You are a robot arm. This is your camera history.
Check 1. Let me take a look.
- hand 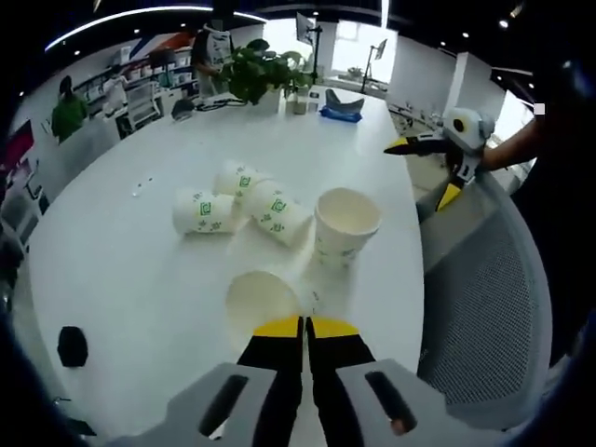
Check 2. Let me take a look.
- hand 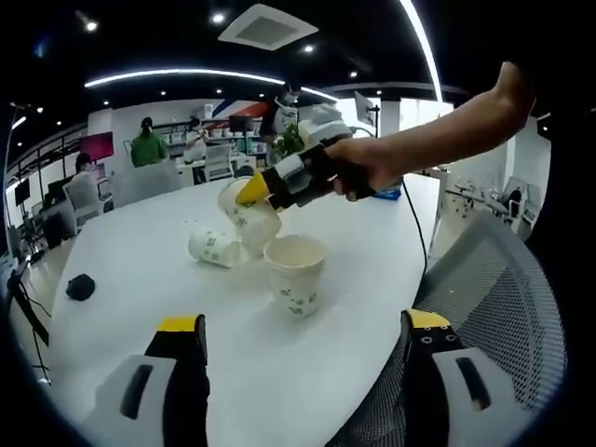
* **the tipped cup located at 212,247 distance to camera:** 32.8 centimetres
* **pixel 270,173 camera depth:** 23.8 centimetres
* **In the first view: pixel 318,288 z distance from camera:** 24.1 centimetres
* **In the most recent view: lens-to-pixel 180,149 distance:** 385.6 centimetres
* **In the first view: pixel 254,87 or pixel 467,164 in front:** pixel 467,164
